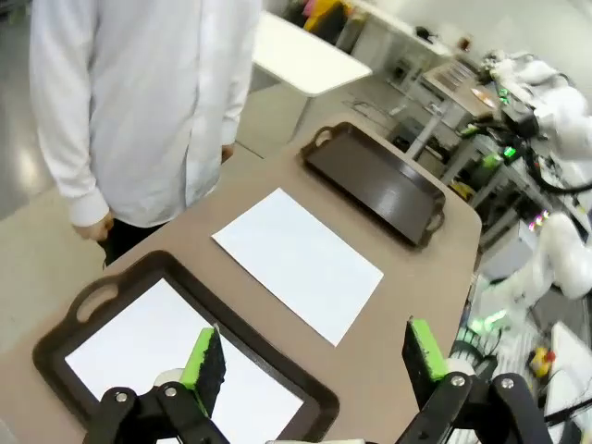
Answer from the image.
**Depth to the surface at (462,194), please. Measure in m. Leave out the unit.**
2.327

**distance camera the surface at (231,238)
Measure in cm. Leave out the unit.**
61.2

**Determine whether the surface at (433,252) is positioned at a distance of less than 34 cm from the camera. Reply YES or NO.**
NO.

